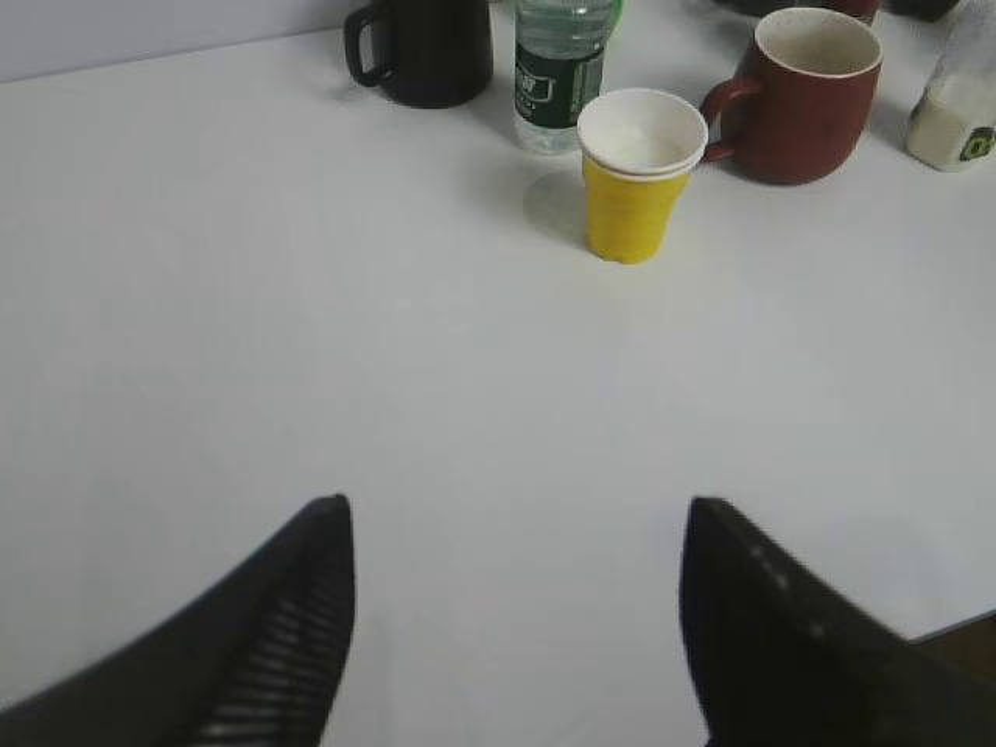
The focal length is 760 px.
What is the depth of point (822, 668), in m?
0.074
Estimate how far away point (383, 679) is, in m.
0.317
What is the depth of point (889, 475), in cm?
37.7
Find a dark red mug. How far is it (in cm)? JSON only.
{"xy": [794, 108], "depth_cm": 47.1}
